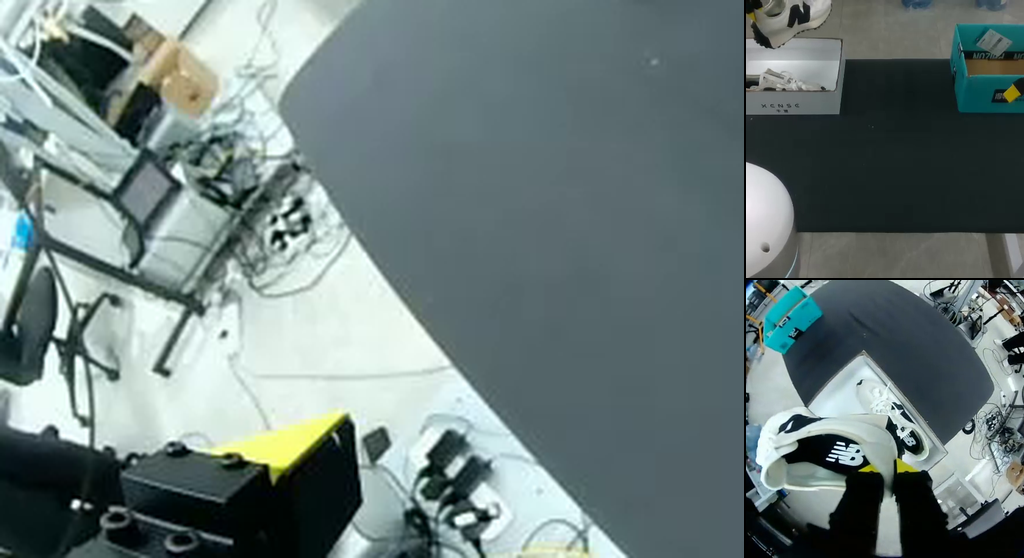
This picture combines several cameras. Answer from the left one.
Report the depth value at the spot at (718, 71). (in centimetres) about 45.2 cm
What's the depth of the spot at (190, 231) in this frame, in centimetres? about 206.6 cm
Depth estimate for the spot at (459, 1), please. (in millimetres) about 718 mm
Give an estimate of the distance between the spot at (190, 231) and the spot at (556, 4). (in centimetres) about 170.9 cm
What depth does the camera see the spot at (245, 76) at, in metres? about 2.583 m
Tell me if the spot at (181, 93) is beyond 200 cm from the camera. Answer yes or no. yes
